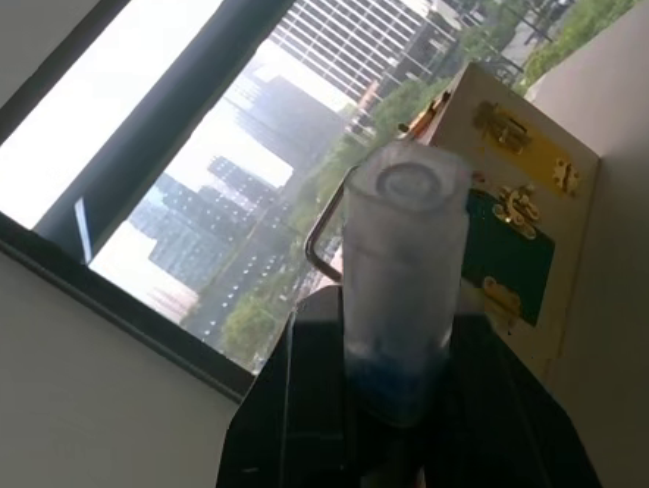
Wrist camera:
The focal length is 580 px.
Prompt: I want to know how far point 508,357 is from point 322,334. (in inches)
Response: About 0.9 in apart.

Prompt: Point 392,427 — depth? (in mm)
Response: Depth: 72 mm.

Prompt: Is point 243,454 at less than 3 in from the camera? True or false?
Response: True.

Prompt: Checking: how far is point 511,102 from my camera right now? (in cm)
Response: About 41.9 cm.

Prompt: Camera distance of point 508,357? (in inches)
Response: 2.8 in.

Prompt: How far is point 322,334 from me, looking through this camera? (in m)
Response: Maybe 0.073 m.

